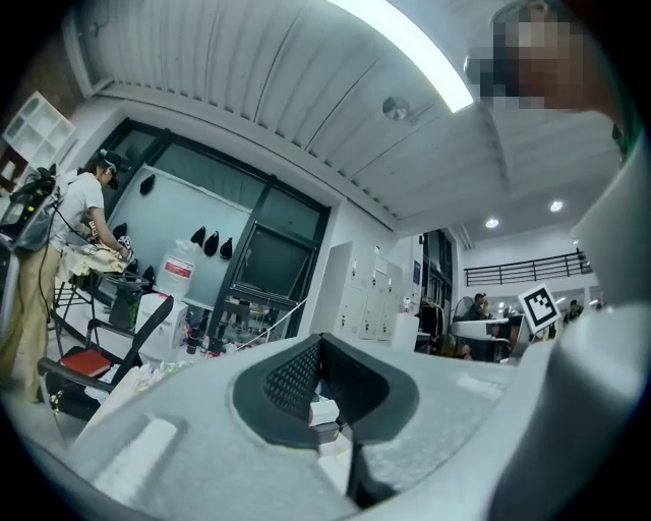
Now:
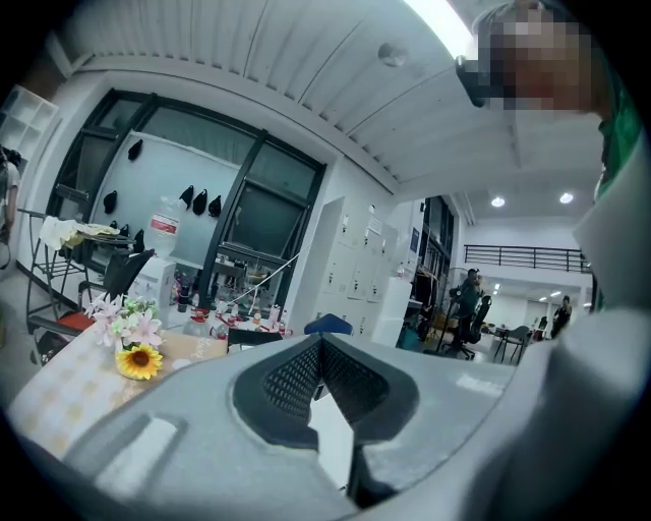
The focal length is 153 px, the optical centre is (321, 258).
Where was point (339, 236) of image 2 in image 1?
[349, 280]
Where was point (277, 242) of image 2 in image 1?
[285, 283]
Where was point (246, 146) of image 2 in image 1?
[255, 189]
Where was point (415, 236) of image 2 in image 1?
[417, 268]
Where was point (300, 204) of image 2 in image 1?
[307, 246]
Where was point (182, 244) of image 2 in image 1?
[194, 286]
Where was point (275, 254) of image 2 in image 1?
[283, 295]
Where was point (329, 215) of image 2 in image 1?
[337, 258]
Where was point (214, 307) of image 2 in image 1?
[224, 350]
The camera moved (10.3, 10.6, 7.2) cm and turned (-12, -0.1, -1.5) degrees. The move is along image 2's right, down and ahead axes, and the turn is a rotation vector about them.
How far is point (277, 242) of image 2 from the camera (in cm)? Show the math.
Match in image 1: (285, 283)
Lens distortion: small
Without the rotation = (285, 283) rotated by (12, 0.1, 1.5) degrees = (285, 250)
Parallax in x = 285 − 277 = 8 px, too small to triangulate
Depth ≈ 200.7 cm
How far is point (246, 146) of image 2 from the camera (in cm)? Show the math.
Match in image 1: (255, 189)
Lens distortion: too large to triangulate
Depth ≈ 158.4 cm
